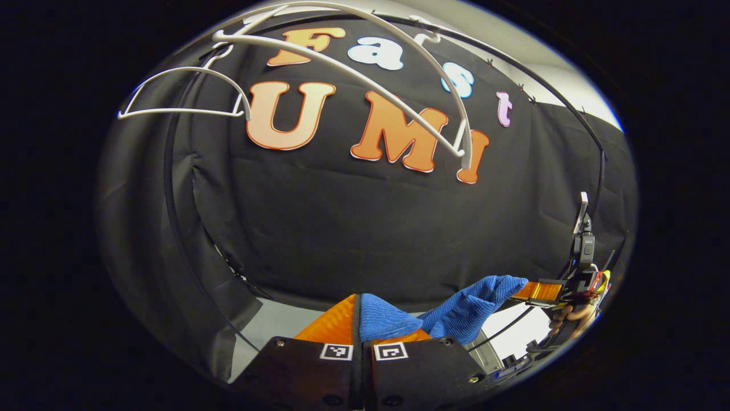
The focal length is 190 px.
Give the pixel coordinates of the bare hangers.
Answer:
[365, 73]

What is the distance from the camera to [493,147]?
718 millimetres

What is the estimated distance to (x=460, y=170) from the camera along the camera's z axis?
74.3cm

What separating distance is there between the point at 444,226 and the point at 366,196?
0.45 metres

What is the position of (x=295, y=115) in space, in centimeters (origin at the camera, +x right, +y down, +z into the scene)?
(-24.7, -37.6, 53.5)

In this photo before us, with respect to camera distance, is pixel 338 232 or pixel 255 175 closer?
pixel 255 175

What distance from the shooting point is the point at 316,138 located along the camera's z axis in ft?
1.93

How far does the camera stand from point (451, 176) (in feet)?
2.45

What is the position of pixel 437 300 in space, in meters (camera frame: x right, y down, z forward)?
(0.559, 0.801, 1.166)

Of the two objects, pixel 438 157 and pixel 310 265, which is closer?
pixel 438 157

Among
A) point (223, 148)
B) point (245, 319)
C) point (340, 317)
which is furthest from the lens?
point (245, 319)

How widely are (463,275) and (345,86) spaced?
1332mm

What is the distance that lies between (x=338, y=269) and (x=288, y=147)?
67.8cm

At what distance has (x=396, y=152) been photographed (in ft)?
2.17

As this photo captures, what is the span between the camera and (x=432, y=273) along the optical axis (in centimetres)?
100.9

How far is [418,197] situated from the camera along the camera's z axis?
0.77 metres

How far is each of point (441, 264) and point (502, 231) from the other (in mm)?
462

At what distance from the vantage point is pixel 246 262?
0.78 metres
